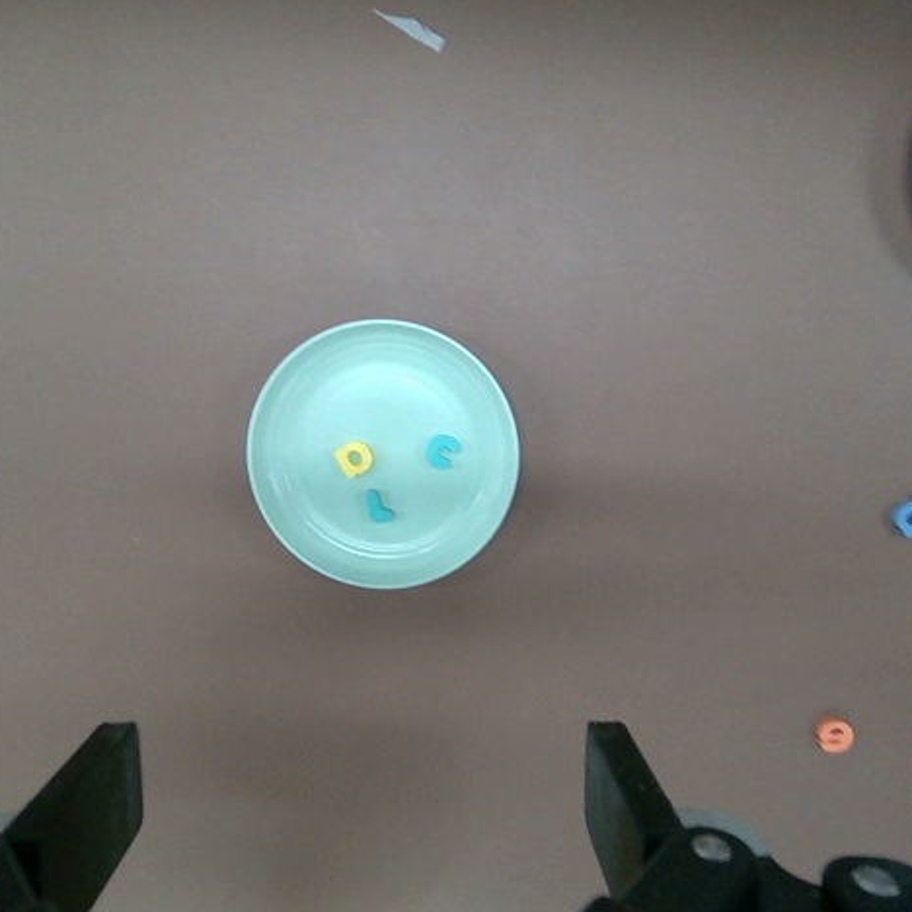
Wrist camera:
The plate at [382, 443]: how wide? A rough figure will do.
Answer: Somewhere near 20 cm.
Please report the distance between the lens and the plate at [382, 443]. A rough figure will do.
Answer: That's 57 cm.
